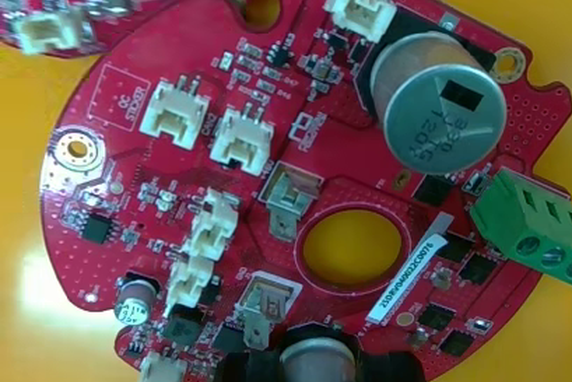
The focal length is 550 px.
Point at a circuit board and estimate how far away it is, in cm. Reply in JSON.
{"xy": [279, 133], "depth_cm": 9.0}
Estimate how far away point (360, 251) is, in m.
0.100
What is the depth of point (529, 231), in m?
0.083
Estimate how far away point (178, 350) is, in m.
0.106
